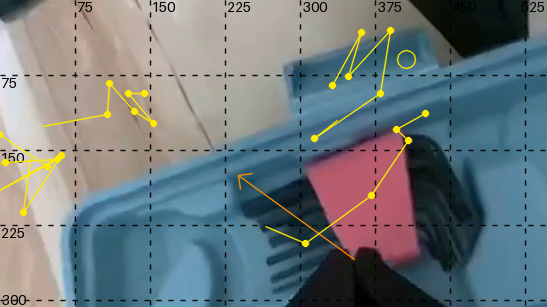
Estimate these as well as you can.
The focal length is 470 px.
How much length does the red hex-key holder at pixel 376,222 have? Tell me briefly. I'd guess 1.2 inches.
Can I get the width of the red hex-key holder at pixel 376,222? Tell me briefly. Probably around 0.8 inches.
